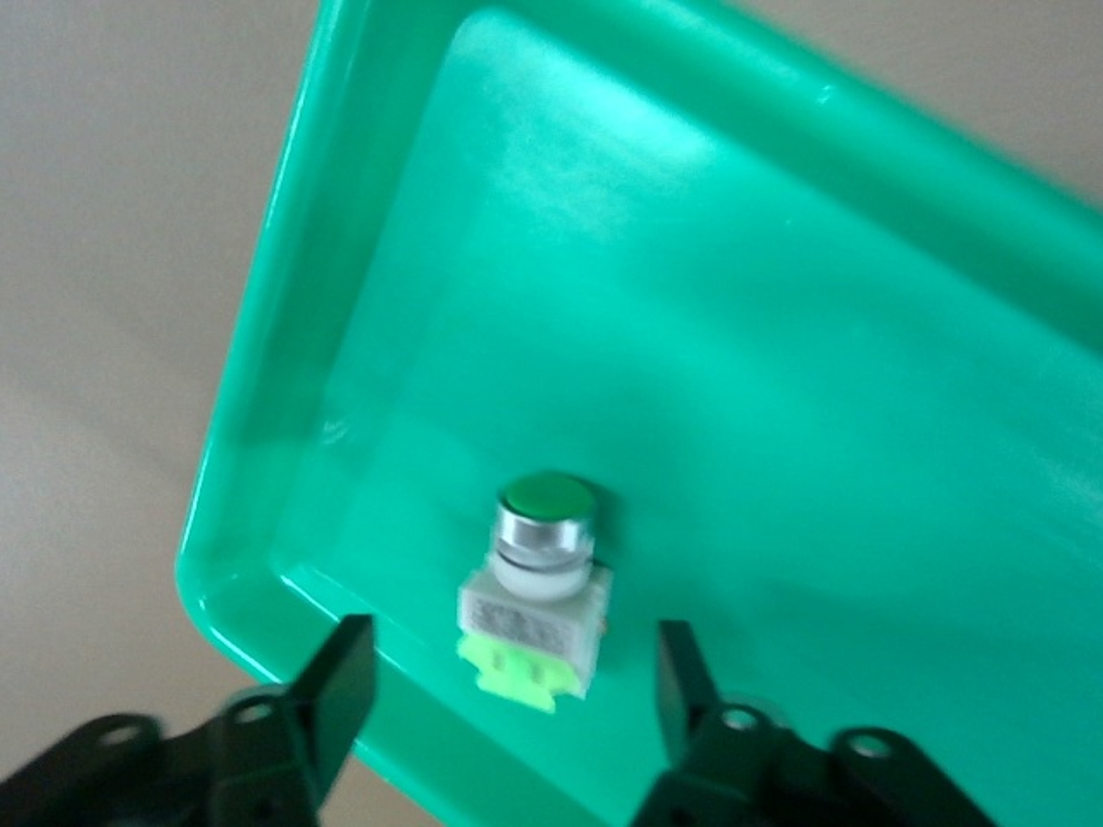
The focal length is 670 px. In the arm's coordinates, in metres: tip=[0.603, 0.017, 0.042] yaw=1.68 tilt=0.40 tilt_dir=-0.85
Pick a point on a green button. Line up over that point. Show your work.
Green button: at (536, 593)
Spot straight below the gripper: (544, 623)
Error right in the picture ≈ -0.003 m
Error up in the picture ≈ 0.007 m
Picture right, in the arm's axes = (cos(yaw), sin(yaw)) = (cos(1.68), sin(1.68)) = (-0.109, 0.994)
Picture up, in the arm's axes = (-sin(yaw), cos(yaw)) = (-0.994, -0.109)
Move = error right × picture right + error up × picture up = -0.003 × (-0.109, 0.994) + 0.007 × (-0.994, -0.109) = (-0.007, -0.004) m
New position = tip + move = (0.603, 0.017) + (-0.007, -0.004) = (0.596, 0.013) m
Distance to move = √((-0.007)² + (-0.004)²) = 0.008 m
Lined up before the move (within 0.02 m)? 0.008 < 0.02, so yes
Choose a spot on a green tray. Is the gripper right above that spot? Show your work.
Green tray: at (776, 343)
Spot straight below the gripper: (544, 623)
Error right in the picture ≈ 0.055 m
Error up in the picture ≈ 0.076 m
Picture right, in the arm's axes = (cos(yaw), sin(yaw)) = (cos(1.68), sin(1.68)) = (-0.109, 0.994)
Picture up, in the arm's axes = (-sin(yaw), cos(yaw)) = (-0.994, -0.109)
Move = error right × picture right + error up × picture up = 0.055 × (-0.109, 0.994) + 0.076 × (-0.994, -0.109) = (-0.082, 0.046) m
New position = tip + move = (0.603, 0.017) + (-0.082, 0.046) = (0.521, 0.063) m
Distance to move = √((-0.082)² + 0.046²) = 0.094 m
Lined up (within 0.02 m)? 0.094 ≥ 0.02, so no
